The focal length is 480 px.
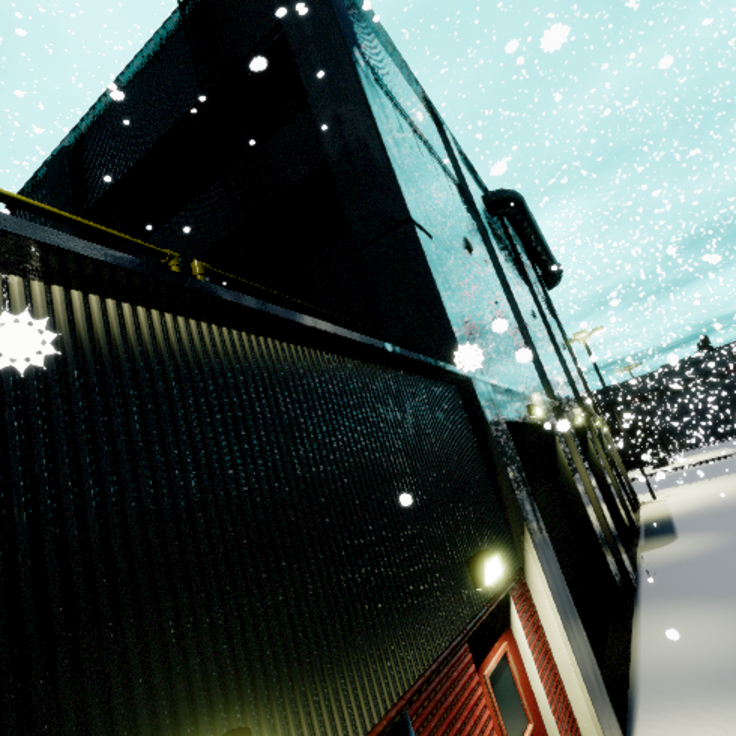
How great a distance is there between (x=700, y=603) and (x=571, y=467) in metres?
3.61

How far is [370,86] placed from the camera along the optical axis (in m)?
8.47

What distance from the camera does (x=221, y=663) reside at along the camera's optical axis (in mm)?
1967

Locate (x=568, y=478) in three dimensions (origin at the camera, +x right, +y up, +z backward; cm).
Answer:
(491, -275, -1224)

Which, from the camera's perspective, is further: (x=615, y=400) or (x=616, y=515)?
(x=615, y=400)

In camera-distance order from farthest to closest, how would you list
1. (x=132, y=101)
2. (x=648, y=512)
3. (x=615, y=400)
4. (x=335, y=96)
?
1. (x=615, y=400)
2. (x=648, y=512)
3. (x=132, y=101)
4. (x=335, y=96)

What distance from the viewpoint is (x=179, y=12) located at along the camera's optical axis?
10.6 meters

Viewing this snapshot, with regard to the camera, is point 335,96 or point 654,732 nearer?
point 654,732

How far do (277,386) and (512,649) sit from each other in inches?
157

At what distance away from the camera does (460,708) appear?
3477 millimetres

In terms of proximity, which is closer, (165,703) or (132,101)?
(165,703)

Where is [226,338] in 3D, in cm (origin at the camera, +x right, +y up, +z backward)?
(-86, 17, -284)

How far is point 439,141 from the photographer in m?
15.5

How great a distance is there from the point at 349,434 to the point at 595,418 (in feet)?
81.1

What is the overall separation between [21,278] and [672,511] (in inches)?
1021

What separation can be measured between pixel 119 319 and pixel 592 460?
20038 mm

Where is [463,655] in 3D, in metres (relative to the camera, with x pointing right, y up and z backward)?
(0.75, -2.30, -3.83)

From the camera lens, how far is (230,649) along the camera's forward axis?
2.03 m

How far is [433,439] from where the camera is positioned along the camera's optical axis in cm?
511

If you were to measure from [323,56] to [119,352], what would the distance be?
816cm

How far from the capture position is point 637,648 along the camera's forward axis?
8.92 m

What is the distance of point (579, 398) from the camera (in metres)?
20.7

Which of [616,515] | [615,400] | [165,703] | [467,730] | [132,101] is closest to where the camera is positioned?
[165,703]
